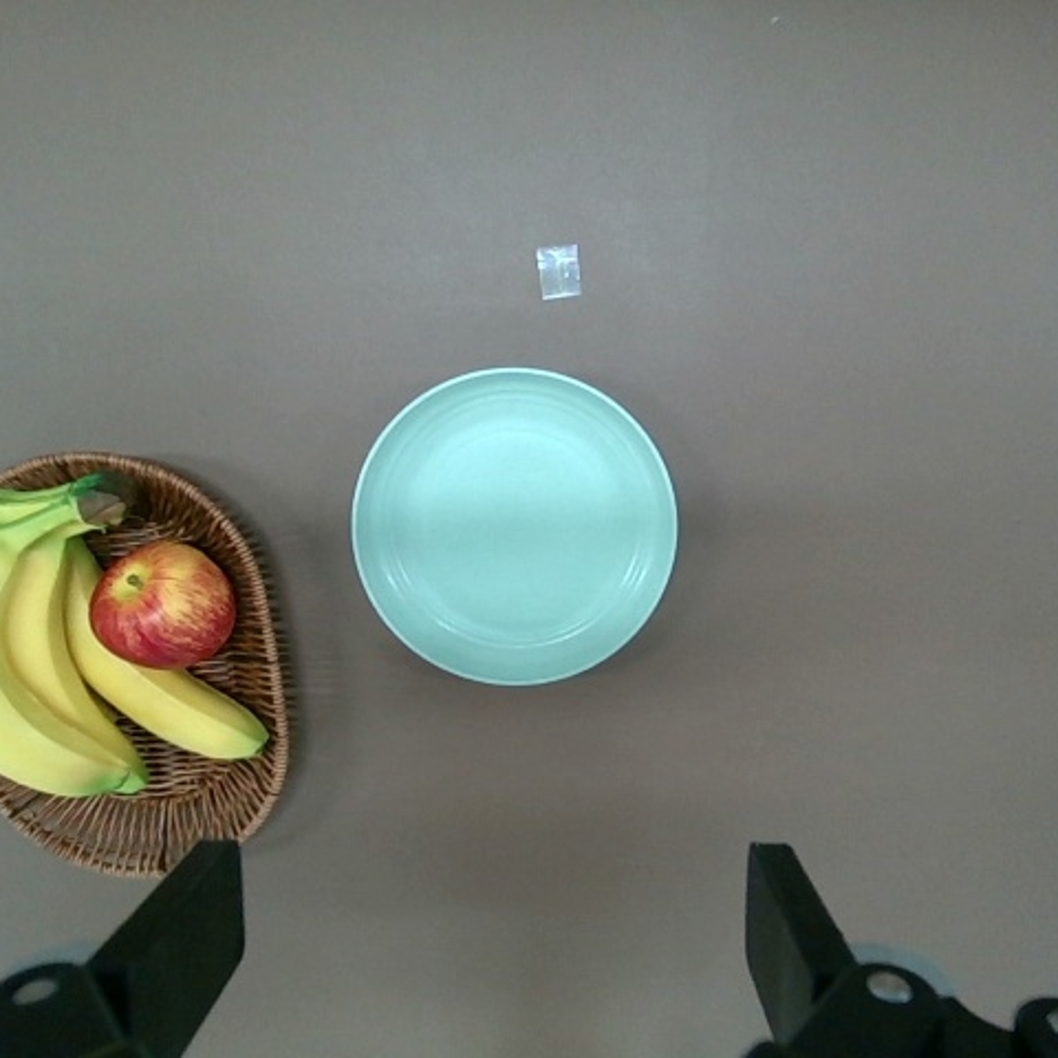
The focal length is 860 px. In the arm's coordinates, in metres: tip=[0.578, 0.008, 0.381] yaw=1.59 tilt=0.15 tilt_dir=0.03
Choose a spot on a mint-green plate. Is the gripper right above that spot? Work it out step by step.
Mint-green plate: at (512, 501)
Going straight down, the gripper lands at: (533, 495)
Gap right in the image ≈ -0.013 m
Gap up in the image ≈ -0.004 m
Image right, in the arm's axes = (cos(yaw), sin(yaw)) = (cos(1.59), sin(1.59)) = (-0.019, 1.000)
Image up, in the arm's axes = (-sin(yaw), cos(yaw)) = (-1.000, -0.019)
Move = gap right × image right + gap up × image up = -0.013 × (-0.019, 1.000) + (-0.004) × (-1.000, -0.019) = (0.004, -0.013) m
Goal = tip + move = (0.578, 0.008) + (0.004, -0.013) = (0.582, -0.005) m
Length of the move = √(0.004² + (-0.013)²) = 0.014 m
Lined up (within 0.02 m)? 0.014 < 0.02, so yes
